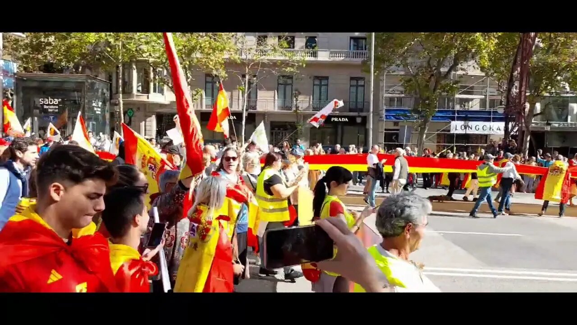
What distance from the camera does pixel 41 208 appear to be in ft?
7.12

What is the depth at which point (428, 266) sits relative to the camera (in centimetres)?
798

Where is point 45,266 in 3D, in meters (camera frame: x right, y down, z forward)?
(-0.94, 0.40, 2.11)

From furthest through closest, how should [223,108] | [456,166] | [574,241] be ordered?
[456,166] → [574,241] → [223,108]

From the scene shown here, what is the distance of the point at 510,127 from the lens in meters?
19.9

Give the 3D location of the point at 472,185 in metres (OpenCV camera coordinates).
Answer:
(5.46, 0.69, 16.22)

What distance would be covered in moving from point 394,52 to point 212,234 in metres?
23.0

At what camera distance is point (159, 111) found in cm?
2727

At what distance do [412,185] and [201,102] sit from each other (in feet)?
54.4

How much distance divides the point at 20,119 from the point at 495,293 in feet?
51.9

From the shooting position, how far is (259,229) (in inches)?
277

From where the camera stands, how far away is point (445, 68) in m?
32.8

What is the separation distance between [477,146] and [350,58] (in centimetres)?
910

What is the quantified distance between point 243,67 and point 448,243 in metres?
20.3

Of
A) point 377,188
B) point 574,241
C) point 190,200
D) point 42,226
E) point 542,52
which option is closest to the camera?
point 42,226

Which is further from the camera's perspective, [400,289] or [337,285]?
[337,285]

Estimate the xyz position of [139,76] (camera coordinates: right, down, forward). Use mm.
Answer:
(-8238, -4763, 30344)

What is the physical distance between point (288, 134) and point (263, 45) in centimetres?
678

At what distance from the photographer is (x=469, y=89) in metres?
34.9

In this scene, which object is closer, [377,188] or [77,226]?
[77,226]

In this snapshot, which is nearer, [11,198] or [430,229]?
[11,198]

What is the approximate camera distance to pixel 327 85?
1282 inches

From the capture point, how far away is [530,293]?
2672mm
